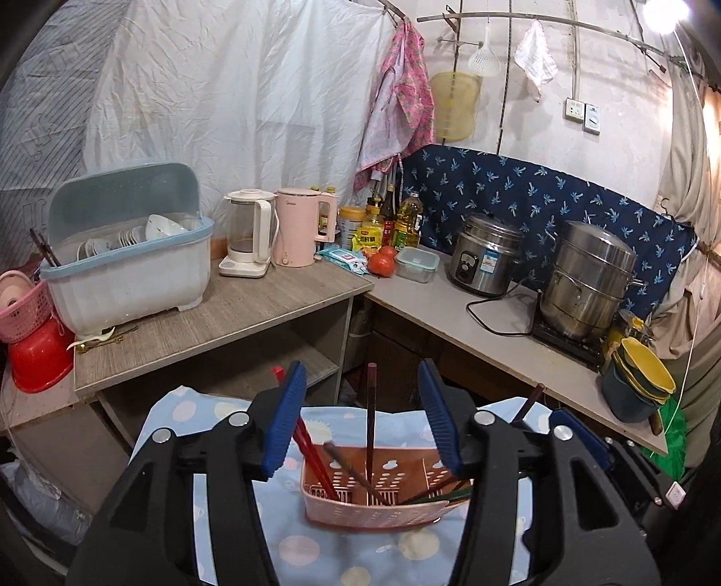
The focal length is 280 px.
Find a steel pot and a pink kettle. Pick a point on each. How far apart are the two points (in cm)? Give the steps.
Steel pot: pixel (486, 253), depth ≈ 85.0 cm
Pink kettle: pixel (296, 206), depth ≈ 76.4 cm
Difference in the image plane ≈ 61.6 cm
Depth difference = 85.0 - 76.4 = 8.6 cm
Total distance = √(difference in the image plane² + depth difference²) = √(61.6² + 8.6²) = 62.2 cm
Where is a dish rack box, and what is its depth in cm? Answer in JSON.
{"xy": [121, 286], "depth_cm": 37.9}
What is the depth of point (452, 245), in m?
1.29
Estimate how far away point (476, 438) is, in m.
0.07
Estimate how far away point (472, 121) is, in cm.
107.0
